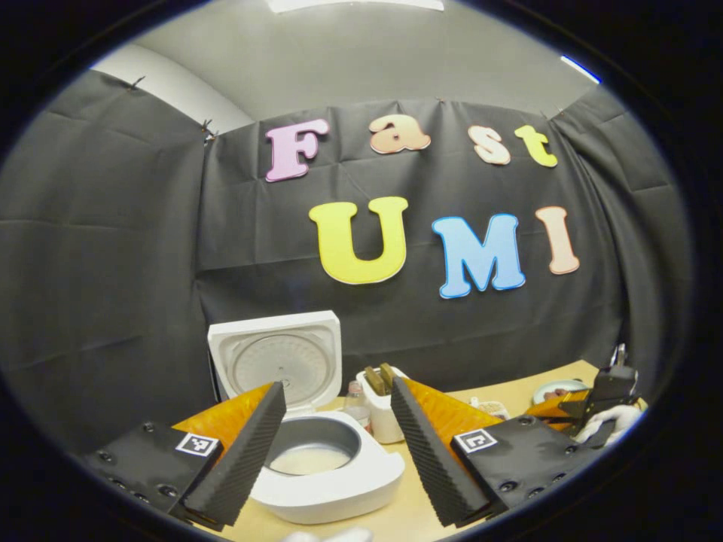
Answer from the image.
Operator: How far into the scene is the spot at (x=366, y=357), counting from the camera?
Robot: 83.4 centimeters
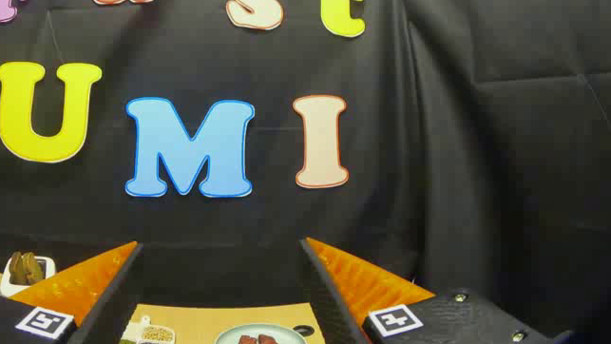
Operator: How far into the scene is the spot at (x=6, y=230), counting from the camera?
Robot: 57.5 centimeters
